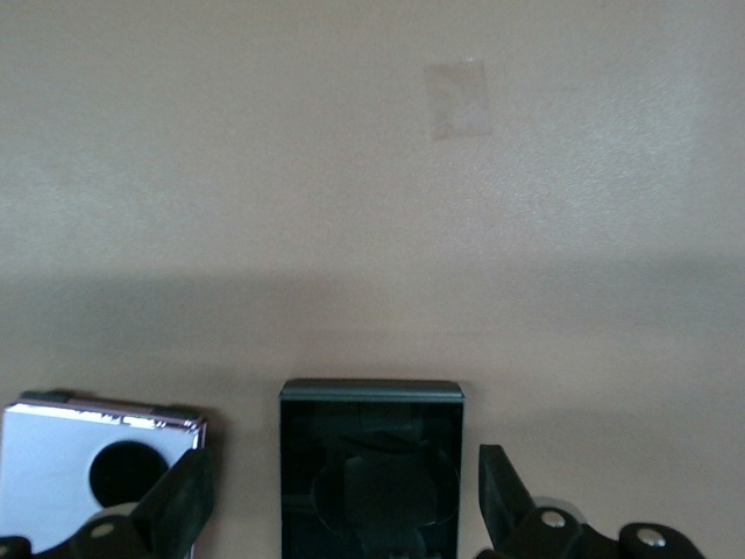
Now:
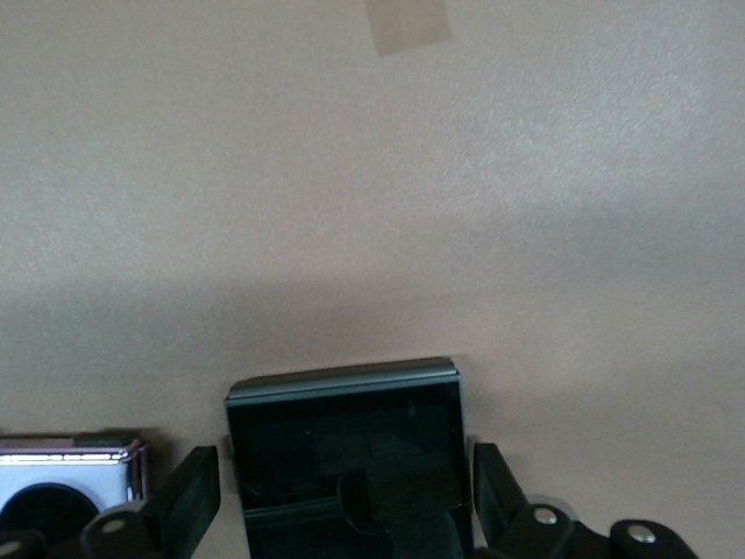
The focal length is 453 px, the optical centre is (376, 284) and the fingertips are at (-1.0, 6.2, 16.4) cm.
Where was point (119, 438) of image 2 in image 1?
[187, 413]
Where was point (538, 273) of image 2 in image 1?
[535, 324]
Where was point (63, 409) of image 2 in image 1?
[143, 382]
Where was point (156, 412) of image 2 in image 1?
[218, 396]
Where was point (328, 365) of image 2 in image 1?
[361, 375]
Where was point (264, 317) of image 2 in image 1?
[314, 331]
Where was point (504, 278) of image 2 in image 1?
[508, 325]
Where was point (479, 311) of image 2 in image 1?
[484, 349]
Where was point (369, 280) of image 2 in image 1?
[402, 313]
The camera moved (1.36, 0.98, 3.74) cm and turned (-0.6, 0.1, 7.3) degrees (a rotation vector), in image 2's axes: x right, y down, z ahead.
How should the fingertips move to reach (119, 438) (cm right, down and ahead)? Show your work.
Same point in image 1: (187, 413)
Lens distortion: small
With the camera's turn undone = (187, 413) rotated by (0.6, -0.1, -7.3) degrees = (204, 431)
Disparity in x = 204 - 119 = 85 px
Pixels from centre = 204 - 376 = -172 px
Depth = (focal length × move right - pixels from centre × move ahead) / disparity = (453 × 1.36 - (-172) × 3.74) / 85 = (616.08 - (-643.28)) / 85 = 1259.36 / 85 = 14.8 cm
Right of the camera = (x - centre x) × depth / focal length = (119 - 376) × 14.8 / 453 = -8.4 cm
Down from the camera = (y - centre y) × depth / focal length = (438 - 284) × 14.8 / 453 = 5.0 cm
Offset = (right, down, depth) - fingertips = (-8.4, 5.0, 14.8) - (-1.0, 6.2, 16.4) = (-7.4, -1.2, -1.6) cm
Between the fingers? no
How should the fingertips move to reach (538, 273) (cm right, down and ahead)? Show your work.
Same point in image 1: (535, 324)
Lens distortion: small
With the camera's turn undone = (535, 324) rotated by (0.6, -0.1, -7.3) degrees = (538, 299)
Disparity in y = 299 - 273 = 26 px
Pixels from centre = 299 - 284 = 15 px
Depth = (focal length × move down - pixels from centre × move ahead) / disparity = (453 × 0.98 - 15 × 3.74) / 26 = (443.94 - 56.1) / 26 = 387.84 / 26 = 14.9 cm
Right of the camera = (x - centre x) × depth / focal length = (538 - 376) × 14.9 / 453 = 5.3 cm
Down from the camera = (y - centre y) × depth / focal length = (273 - 284) × 14.9 / 453 = -0.4 cm
Offset = (right, down, depth) - fingertips = (5.3, -0.4, 14.9) - (-1.0, 6.2, 16.4) = (6.3, -6.6, -1.5) cm
Between the fingers? no
